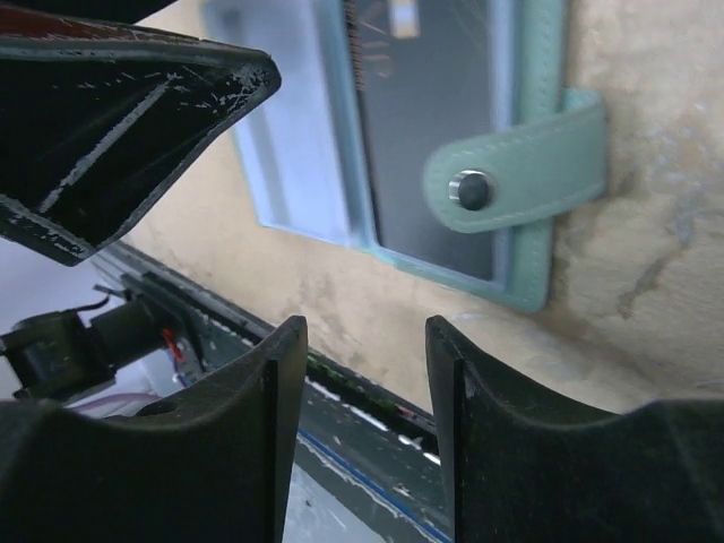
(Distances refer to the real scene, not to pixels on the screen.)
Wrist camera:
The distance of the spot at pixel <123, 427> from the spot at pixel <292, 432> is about 8 cm.
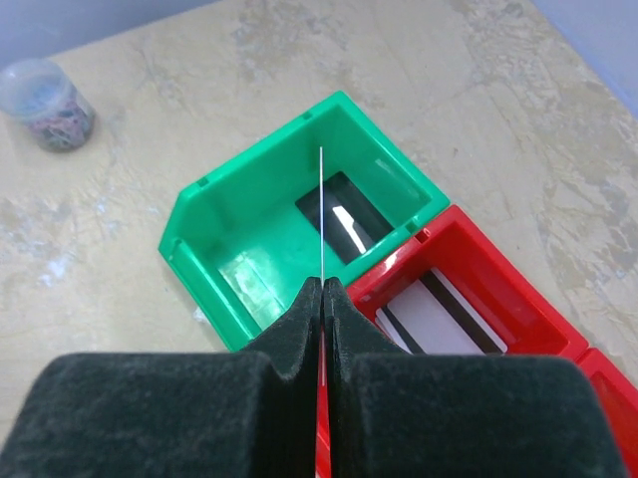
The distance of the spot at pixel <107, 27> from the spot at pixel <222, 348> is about 38 cm.
